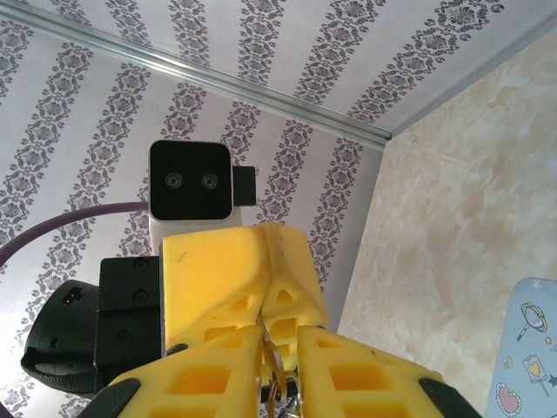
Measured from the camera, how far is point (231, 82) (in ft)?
2.634

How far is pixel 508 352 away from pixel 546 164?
21.0 centimetres

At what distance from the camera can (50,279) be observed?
0.732m

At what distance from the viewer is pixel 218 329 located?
0.096 metres

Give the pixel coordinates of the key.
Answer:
(275,384)

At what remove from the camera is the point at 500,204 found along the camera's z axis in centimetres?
37.6

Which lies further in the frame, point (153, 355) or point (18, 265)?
point (18, 265)

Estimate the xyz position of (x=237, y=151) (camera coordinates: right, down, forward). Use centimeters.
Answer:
(-9.8, -14.4, 81.1)

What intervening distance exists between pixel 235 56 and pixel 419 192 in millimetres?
460

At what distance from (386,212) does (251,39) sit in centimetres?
42.2

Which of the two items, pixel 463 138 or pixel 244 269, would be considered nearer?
pixel 244 269

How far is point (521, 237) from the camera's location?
335 mm

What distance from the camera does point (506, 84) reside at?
1.410 feet

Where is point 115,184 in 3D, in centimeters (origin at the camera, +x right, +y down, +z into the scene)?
(-36.7, -6.4, 76.6)

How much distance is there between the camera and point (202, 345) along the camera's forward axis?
0.078 m

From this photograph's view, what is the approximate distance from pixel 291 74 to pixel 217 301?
70.4 cm

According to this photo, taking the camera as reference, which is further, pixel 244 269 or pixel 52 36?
pixel 52 36

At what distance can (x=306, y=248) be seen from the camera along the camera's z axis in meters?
0.113
